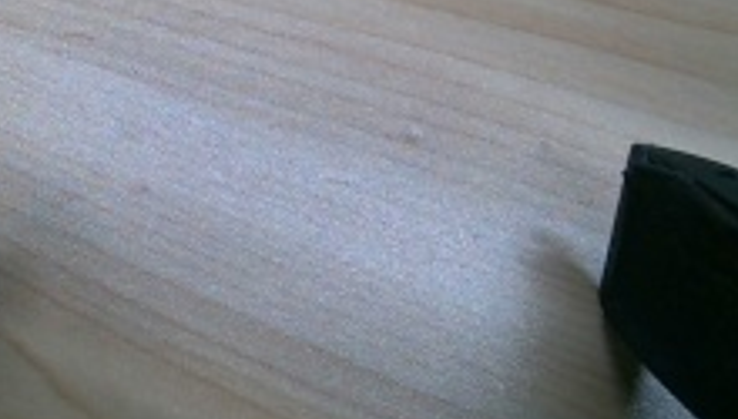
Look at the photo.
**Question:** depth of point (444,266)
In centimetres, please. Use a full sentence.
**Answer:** Point (444,266) is at a depth of 10.6 cm.

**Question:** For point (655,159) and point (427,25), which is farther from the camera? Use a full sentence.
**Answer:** Depth comparison of point (655,159) and point (427,25): the farther is point (427,25).

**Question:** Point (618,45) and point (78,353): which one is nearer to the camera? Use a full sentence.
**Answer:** In this photo, of point (618,45) and point (78,353), the one closer to the camera is point (78,353).

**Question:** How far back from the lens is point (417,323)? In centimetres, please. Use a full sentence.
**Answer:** The z-distance from the camera to point (417,323) is 10.3 cm.

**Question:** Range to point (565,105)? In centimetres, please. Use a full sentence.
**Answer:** By my estimate, point (565,105) is 12.0 cm from the camera.

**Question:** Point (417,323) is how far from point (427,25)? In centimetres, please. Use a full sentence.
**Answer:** A straight line from point (427,25) to point (417,323) would be 5.0 cm long.

